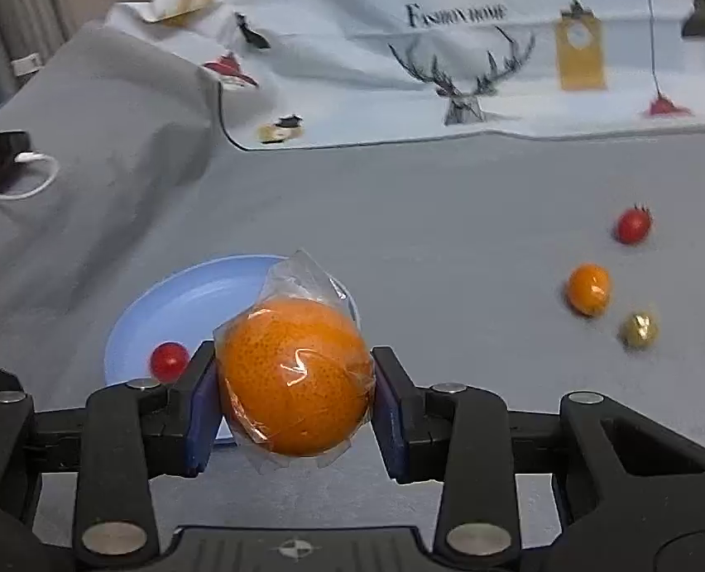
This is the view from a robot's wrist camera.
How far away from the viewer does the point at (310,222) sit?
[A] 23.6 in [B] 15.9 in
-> A
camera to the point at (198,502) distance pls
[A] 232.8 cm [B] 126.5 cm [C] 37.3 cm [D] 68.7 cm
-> C
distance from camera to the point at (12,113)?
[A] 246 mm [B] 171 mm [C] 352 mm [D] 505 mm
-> D
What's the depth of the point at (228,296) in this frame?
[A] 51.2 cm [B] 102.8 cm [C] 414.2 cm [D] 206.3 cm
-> A
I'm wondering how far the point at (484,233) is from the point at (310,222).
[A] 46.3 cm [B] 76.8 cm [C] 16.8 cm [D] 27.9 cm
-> C
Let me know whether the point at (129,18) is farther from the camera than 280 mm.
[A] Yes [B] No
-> A
